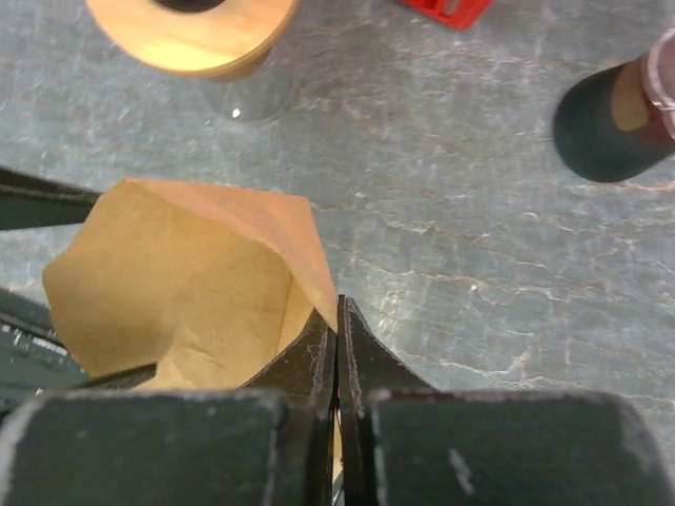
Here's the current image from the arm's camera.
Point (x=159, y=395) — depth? approx. 3.5cm
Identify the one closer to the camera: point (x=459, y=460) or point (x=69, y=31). point (x=459, y=460)
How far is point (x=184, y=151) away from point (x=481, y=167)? approx. 25.2cm
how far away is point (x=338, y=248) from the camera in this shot approx. 38.4cm
